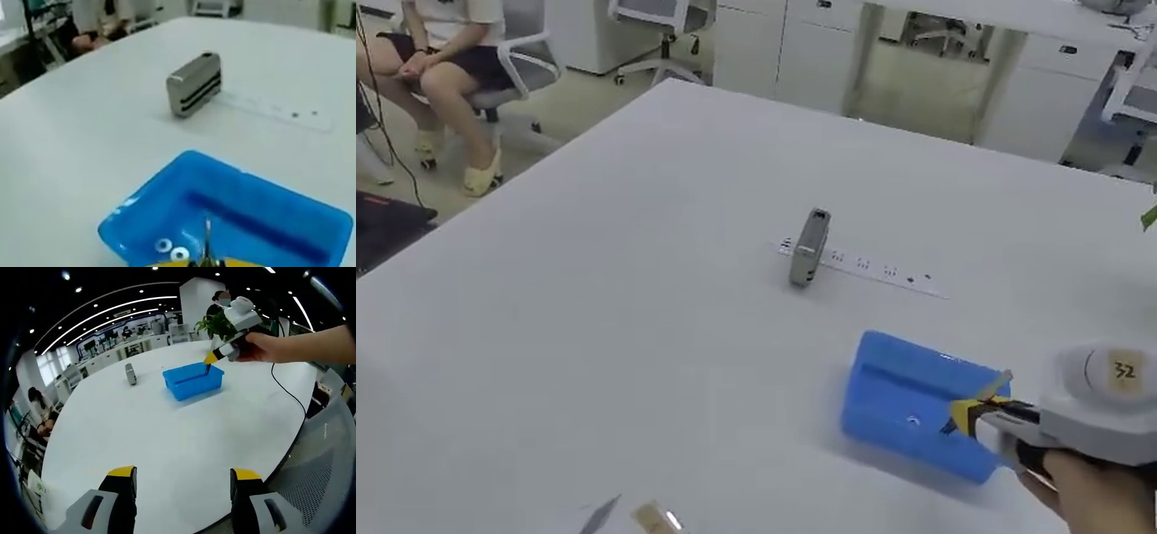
What is the distance between the camera and the container at (231, 223)?
a) 235 mm
b) 134 mm
c) 76 mm
d) 43 mm
a) 235 mm
Using depth, how far is point (77, 172) from the container at (231, 223)?
a) 207 mm
b) 95 mm
a) 207 mm
Find the distance between point (25, 192) and the camera.
a) 307 mm
b) 3161 mm
c) 1453 mm
d) 668 mm
a) 307 mm
What distance separates point (199, 41) from the camera?
a) 721 mm
b) 1211 mm
a) 721 mm
Which lies at a shorter distance from the camera: point (111, 36) or point (355, 18)?
a) point (355, 18)
b) point (111, 36)
b) point (111, 36)
Range to point (202, 5)?
a) 5461 mm
b) 11160 mm
c) 2673 mm
d) 1308 mm
c) 2673 mm
From the viewpoint of this shot, is point (34, 139) under 900 mm away?
a) No
b) Yes
b) Yes
How much distance separates the camera from point (77, 172)?
a) 679 mm
b) 329 mm
b) 329 mm
